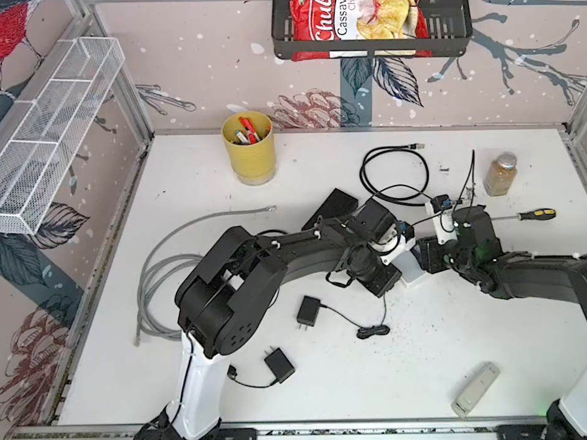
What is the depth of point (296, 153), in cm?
117.0
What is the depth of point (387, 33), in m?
0.890
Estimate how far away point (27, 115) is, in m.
0.764
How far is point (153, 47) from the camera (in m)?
1.079
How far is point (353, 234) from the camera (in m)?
0.735
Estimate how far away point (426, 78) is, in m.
1.163
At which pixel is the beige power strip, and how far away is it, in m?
(476, 389), 0.780 m
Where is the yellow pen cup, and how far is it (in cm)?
(251, 137), 106.4 cm
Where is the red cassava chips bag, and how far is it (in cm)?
(327, 5), 89.1 cm
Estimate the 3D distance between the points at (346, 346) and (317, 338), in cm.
6.0
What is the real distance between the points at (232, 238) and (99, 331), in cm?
53.3
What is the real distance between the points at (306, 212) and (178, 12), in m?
0.539
